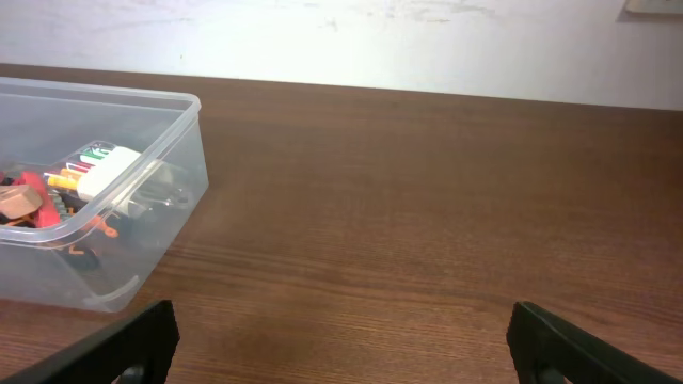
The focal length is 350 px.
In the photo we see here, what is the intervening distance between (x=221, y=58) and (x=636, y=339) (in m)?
0.651

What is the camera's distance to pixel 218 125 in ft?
1.597

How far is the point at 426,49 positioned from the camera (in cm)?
55.7

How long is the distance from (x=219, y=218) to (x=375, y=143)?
0.224 metres

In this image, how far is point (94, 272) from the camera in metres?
0.228

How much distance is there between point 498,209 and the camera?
0.363m

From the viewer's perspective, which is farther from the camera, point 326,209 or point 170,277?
point 326,209

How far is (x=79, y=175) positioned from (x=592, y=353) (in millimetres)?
394

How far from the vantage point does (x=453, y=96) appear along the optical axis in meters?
0.587

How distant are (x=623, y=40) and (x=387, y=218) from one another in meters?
0.484

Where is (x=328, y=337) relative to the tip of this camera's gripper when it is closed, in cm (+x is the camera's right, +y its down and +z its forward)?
(-0.7, 7.2, 15.6)

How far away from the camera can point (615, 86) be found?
0.556 metres

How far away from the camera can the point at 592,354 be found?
6.5cm

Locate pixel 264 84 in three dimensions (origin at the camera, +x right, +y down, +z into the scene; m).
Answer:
(-0.130, -0.185, 0.603)

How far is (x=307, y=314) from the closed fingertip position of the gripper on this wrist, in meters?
0.182

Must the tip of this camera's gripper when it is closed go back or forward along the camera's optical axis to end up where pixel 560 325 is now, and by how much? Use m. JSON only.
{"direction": "back", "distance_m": 0.019}

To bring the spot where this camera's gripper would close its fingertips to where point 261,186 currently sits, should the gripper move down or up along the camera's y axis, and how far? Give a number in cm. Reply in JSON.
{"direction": "up", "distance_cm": 4.0}

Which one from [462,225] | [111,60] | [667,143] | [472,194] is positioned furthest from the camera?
[111,60]

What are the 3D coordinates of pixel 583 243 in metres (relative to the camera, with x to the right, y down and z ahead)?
(0.234, 0.051, 0.328)

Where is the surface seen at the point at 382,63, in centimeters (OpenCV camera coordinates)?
(7.4, -21.4, 58.1)

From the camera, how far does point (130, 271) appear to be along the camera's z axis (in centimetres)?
26.1

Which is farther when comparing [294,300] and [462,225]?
[462,225]

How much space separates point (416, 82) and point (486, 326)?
1.445ft

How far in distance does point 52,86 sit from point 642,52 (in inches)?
30.46

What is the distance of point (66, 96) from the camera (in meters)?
0.343

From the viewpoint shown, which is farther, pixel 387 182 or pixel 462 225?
pixel 387 182

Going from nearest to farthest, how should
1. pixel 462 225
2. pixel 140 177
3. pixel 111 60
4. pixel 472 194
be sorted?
1. pixel 140 177
2. pixel 462 225
3. pixel 472 194
4. pixel 111 60
